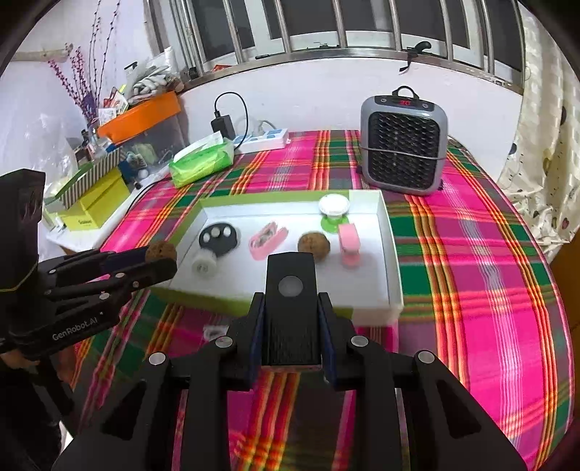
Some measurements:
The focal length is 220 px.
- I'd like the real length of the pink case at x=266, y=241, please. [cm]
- ~4.1 centimetres.
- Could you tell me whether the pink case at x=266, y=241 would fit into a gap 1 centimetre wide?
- No.
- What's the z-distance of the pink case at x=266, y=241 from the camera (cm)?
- ~24.2 centimetres.
